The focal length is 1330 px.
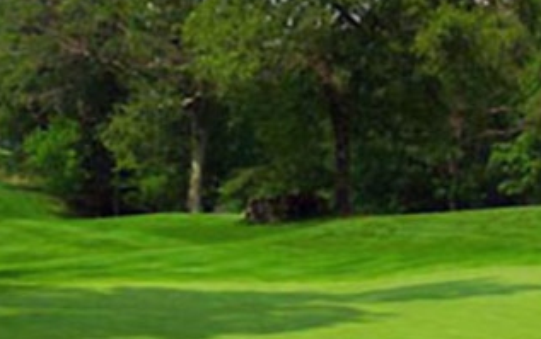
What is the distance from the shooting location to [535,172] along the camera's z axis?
72060 mm

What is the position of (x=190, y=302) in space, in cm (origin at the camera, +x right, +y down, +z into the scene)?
(-131, 217, 2171)

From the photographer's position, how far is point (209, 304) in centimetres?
2146

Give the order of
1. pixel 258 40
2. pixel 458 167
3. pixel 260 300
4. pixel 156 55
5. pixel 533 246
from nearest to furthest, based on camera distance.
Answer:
pixel 260 300, pixel 533 246, pixel 258 40, pixel 156 55, pixel 458 167

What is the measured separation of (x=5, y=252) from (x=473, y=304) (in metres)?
21.2

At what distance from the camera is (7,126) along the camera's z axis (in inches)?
2864

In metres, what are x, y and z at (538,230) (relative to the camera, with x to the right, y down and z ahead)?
(7.33, 1.68, 36.86)

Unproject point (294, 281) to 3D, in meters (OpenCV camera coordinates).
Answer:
(0.50, 2.36, 28.06)

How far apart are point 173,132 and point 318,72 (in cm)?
1723

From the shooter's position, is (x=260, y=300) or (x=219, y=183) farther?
(x=219, y=183)

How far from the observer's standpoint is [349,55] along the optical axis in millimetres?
46838

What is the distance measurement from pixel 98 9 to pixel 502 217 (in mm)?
29087

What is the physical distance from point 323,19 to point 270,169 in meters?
19.6

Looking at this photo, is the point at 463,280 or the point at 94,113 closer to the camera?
the point at 463,280

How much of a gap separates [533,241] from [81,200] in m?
37.7

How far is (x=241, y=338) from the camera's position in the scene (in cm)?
1687

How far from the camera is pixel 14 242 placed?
43.1 metres

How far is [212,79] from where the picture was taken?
56.8 metres

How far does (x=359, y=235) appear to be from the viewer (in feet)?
128

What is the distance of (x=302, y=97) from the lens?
5250cm

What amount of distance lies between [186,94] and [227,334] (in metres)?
44.9

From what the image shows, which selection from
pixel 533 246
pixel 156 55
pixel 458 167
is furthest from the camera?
pixel 458 167

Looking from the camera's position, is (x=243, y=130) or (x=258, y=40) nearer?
(x=258, y=40)
